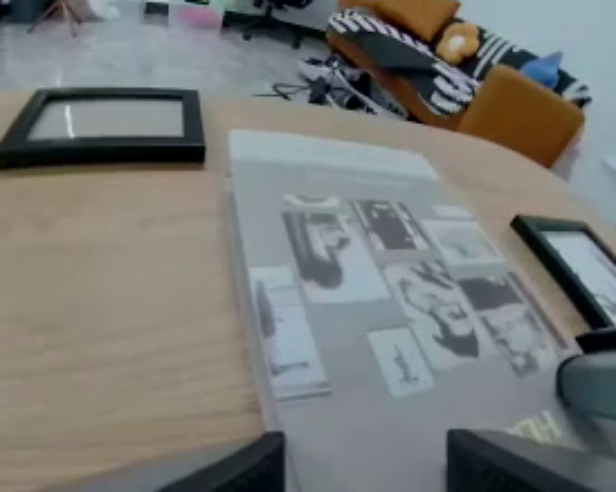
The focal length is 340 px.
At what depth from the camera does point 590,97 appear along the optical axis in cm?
120.2

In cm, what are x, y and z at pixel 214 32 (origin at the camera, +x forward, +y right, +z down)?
(239.8, -74.6, -162.3)

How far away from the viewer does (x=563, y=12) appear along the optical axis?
1260 mm

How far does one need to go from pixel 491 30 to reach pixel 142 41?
2177mm

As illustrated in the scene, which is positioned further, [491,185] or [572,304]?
[491,185]

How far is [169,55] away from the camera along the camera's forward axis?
189.2 centimetres

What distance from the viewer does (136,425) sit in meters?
0.13

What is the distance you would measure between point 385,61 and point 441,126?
0.56 meters

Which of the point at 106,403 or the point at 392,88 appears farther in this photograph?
the point at 392,88

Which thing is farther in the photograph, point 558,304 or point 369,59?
point 369,59

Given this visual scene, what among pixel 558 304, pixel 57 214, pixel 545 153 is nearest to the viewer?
pixel 57 214

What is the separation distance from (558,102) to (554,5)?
725mm

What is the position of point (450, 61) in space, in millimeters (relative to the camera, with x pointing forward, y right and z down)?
(1861, 844, -1169)

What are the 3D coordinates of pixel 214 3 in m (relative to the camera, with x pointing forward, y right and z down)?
(2.277, -0.740, -1.803)

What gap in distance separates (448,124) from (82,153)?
4.357 feet

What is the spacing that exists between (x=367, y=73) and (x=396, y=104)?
0.32m

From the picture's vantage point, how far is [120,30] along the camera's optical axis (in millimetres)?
2088

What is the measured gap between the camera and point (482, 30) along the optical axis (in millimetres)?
1751

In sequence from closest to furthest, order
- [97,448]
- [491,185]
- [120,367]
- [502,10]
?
1. [97,448]
2. [120,367]
3. [491,185]
4. [502,10]

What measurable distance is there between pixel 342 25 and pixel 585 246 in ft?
7.54

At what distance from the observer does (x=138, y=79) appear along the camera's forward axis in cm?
159.5

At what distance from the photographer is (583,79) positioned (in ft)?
4.02

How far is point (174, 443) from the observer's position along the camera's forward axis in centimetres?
12.7
